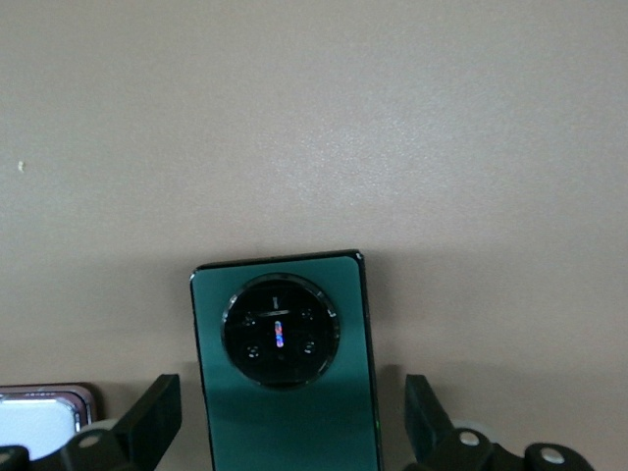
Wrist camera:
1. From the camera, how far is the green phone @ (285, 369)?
14.9 centimetres.
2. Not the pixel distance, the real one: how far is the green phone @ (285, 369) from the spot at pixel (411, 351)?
5.4 centimetres.
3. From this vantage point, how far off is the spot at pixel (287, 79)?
15.6 centimetres.
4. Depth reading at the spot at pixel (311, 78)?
15.5 centimetres.
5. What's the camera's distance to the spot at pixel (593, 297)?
15.5 centimetres.
